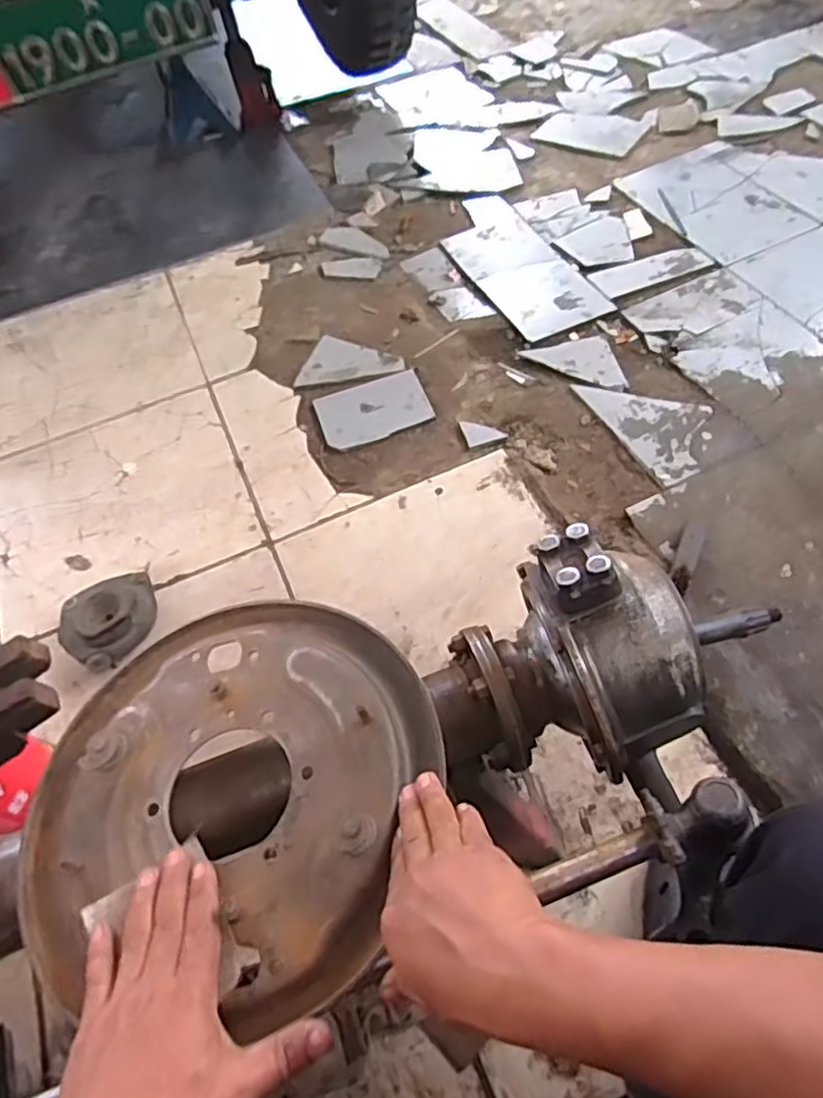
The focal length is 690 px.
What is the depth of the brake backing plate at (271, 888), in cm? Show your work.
Edges: (246, 603), (246, 1043)
True span ≈ 31.7 cm
Span in pixels = 1043 - 603 = 440 px
Depth = focal length · true span / span in pixels = 690 · 31.7 / 440 = 49.7 cm
